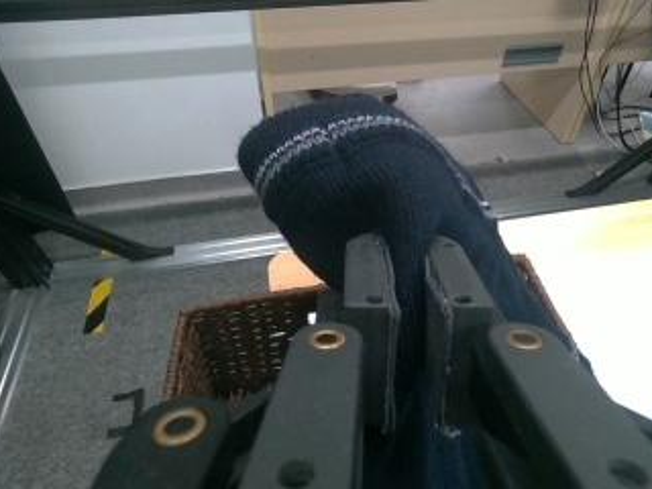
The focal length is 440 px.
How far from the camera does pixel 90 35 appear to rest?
1136 mm

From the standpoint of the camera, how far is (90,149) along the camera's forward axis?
1347 millimetres

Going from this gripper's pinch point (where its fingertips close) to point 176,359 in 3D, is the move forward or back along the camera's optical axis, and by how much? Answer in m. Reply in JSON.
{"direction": "forward", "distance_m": 0.167}

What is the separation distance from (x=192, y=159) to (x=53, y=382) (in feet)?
2.395

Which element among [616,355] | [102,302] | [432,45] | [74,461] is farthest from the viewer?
[432,45]

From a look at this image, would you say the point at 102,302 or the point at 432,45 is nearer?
the point at 102,302

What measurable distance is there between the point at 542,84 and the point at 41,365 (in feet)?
6.504

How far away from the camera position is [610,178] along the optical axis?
1.466 m

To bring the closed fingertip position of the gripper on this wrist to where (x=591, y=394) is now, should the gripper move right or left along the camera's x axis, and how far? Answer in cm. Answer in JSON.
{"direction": "right", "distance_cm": 1.6}

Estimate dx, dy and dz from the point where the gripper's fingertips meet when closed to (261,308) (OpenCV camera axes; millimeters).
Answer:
(-63, 39, 210)

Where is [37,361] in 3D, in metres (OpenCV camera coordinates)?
(-0.692, 0.283, 1.106)

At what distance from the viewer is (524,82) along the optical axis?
1.908m

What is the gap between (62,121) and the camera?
50.00 inches

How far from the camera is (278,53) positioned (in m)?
1.296

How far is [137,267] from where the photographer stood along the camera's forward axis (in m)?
1.307

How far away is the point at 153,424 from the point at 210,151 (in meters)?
1.457

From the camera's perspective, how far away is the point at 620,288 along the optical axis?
0.453 metres

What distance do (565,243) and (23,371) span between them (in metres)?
1.197

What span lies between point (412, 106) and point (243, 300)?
5.948 ft

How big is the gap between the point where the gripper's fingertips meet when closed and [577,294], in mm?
422

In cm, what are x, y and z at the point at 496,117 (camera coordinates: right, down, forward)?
(74.4, -55.6, 188.0)

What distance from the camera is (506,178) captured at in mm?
1580

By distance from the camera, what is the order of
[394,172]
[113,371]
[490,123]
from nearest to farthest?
1. [394,172]
2. [113,371]
3. [490,123]

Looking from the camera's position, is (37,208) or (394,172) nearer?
(394,172)

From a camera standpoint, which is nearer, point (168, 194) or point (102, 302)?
point (102, 302)

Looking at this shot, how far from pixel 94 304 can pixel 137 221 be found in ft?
1.065

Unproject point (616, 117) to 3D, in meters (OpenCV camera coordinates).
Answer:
(1.254, -0.550, 1.817)
